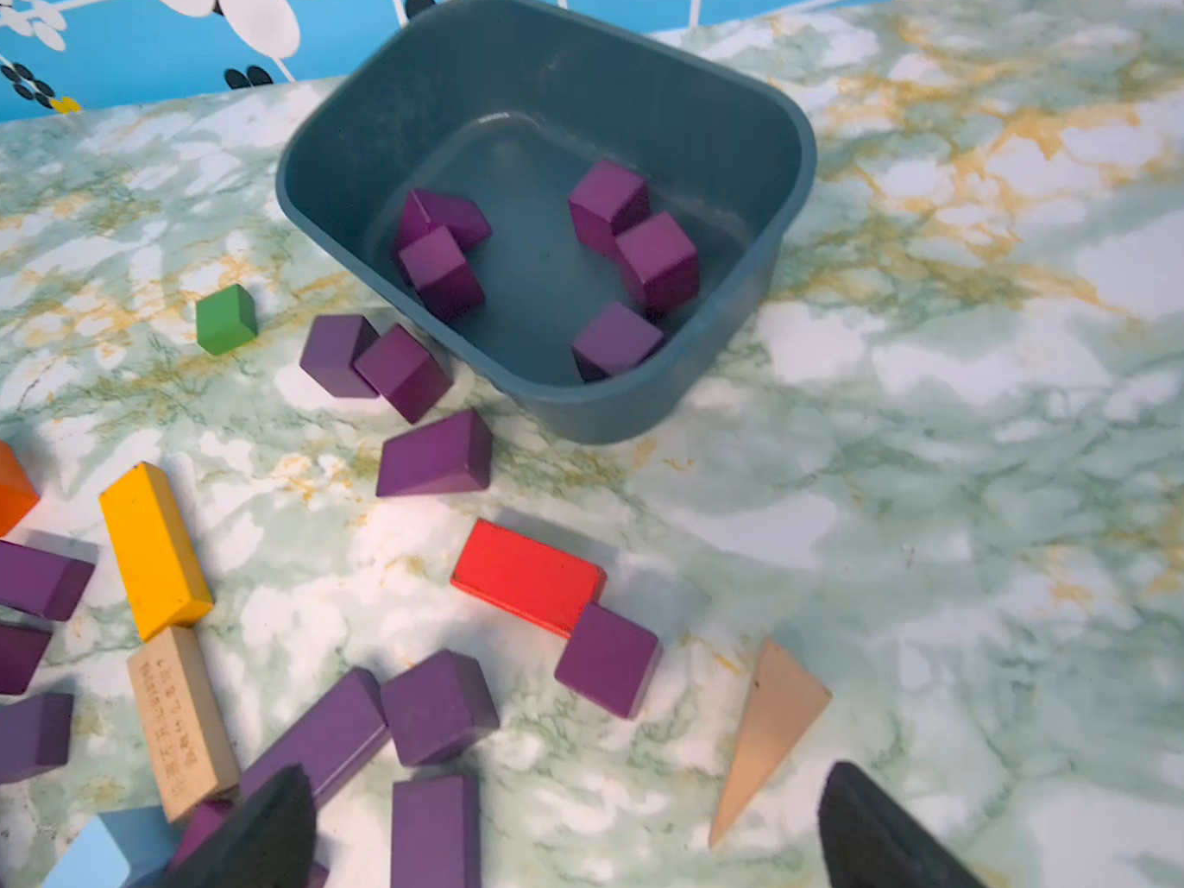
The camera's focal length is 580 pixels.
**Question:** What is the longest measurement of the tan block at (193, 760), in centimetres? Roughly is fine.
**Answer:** 7 centimetres

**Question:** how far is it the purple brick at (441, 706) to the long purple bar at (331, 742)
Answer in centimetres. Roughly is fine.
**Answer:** 6 centimetres

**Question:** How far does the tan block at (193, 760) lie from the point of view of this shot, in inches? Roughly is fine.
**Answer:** 9 inches

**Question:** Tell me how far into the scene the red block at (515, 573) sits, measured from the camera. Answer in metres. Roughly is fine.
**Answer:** 0.24 metres

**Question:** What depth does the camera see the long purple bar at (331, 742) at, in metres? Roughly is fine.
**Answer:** 0.23 metres

